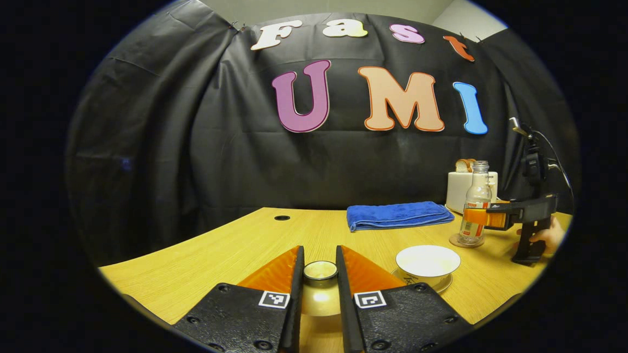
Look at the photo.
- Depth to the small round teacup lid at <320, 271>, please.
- ~10.8cm
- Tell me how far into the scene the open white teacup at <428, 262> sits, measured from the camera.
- ~14.5cm
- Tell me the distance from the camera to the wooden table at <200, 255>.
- ~25.3cm
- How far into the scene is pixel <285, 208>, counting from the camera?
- ~73.4cm
